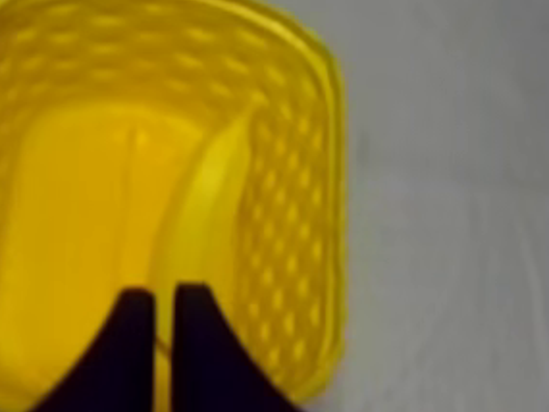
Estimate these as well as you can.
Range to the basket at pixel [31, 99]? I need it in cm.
40 centimeters

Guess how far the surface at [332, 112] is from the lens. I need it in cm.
36 centimeters

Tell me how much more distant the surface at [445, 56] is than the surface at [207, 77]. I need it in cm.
11 centimeters

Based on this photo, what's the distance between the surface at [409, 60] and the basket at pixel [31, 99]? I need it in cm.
26 centimeters

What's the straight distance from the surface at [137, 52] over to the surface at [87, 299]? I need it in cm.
14 centimeters

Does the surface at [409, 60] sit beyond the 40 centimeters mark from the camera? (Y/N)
Y

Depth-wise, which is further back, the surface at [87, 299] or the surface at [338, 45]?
the surface at [338, 45]

